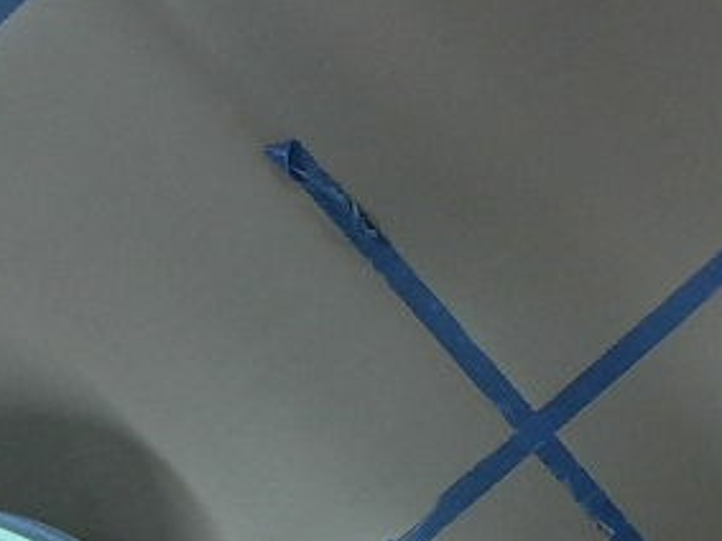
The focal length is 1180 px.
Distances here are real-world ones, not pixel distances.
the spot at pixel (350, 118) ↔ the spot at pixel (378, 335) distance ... 77 mm.
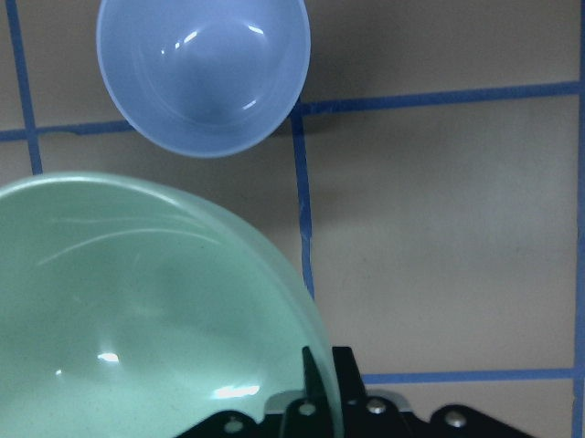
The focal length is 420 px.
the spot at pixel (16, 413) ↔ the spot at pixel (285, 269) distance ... 123 mm.
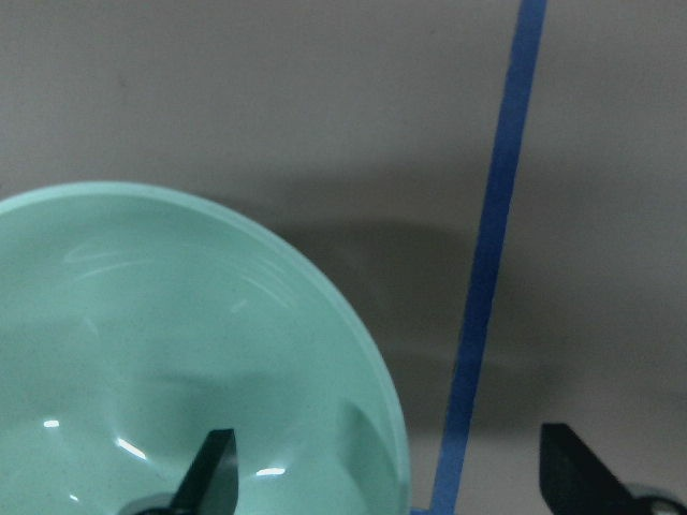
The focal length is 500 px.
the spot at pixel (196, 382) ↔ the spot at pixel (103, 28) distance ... 136 mm.
